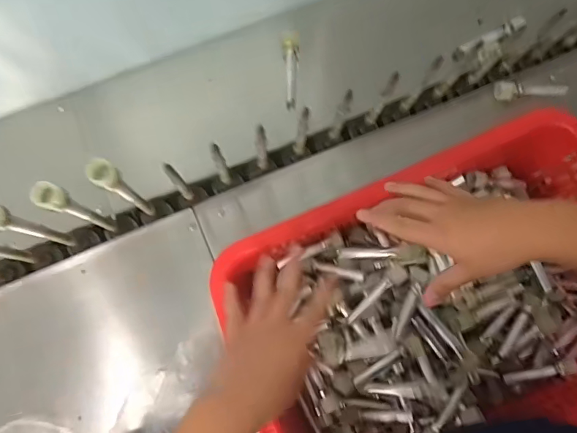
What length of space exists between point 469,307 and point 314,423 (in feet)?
0.864

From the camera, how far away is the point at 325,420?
60.9 centimetres

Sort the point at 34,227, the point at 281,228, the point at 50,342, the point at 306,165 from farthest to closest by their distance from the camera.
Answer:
the point at 50,342 → the point at 306,165 → the point at 281,228 → the point at 34,227

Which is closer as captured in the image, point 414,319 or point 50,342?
point 414,319

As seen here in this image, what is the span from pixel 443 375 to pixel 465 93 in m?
0.382

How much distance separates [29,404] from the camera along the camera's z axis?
72.4 centimetres

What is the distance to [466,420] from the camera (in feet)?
1.816

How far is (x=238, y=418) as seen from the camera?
36.0cm

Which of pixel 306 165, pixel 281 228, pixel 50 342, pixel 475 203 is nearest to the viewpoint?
pixel 475 203

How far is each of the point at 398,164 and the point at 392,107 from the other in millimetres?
102

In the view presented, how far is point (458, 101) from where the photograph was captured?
2.107 ft

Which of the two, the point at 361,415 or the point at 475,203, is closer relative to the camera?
the point at 475,203

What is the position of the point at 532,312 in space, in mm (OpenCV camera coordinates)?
(318, 126, 595)

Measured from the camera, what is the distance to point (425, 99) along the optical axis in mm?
630

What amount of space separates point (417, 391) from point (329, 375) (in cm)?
12.0

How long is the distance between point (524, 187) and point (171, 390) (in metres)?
0.564

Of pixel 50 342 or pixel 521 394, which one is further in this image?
pixel 50 342

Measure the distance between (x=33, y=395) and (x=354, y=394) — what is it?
0.520 metres

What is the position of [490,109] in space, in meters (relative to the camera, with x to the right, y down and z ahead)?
(0.280, -0.148, 0.636)

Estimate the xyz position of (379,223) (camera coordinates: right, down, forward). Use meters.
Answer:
(0.088, 0.007, 0.442)

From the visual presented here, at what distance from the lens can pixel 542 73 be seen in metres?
0.656

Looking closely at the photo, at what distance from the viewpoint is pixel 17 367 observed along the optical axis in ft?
2.281

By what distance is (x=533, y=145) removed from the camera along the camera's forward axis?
0.619 metres
